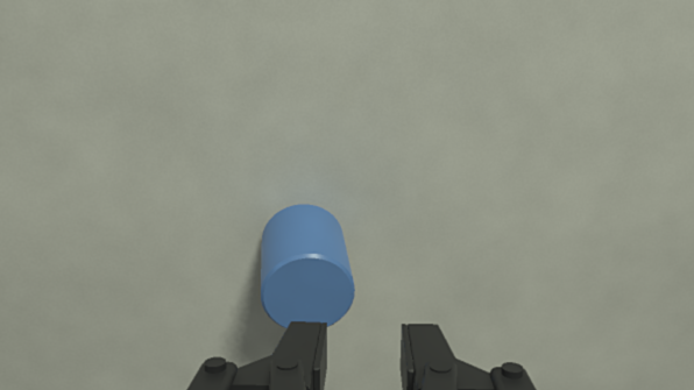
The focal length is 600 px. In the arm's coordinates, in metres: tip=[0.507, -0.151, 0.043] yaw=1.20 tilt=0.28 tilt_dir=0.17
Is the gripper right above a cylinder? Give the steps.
Cylinder: at (305, 267)
Spot straight below the gripper: (333, 204)
Error right in the image ≈ -0.013 m
Error up in the image ≈ -0.003 m
Image right, in the arm's axes = (cos(yaw), sin(yaw)) = (cos(1.20), sin(1.20)) = (0.362, 0.932)
Image up, in the arm's axes = (-sin(yaw), cos(yaw)) = (-0.932, 0.362)
Move = error right * image right + error up * image up = -0.013 * (0.362, 0.932) + (-0.003) * (-0.932, 0.362) = (-0.002, -0.013) m
Target = tip + move = (0.507, -0.151) + (-0.002, -0.013) = (0.505, -0.164) m
Length of the move = sqrt((-0.002)^2 + (-0.013)^2) = 0.013 m
Lined up (within 0.02 m)? 0.013 < 0.02, so yes
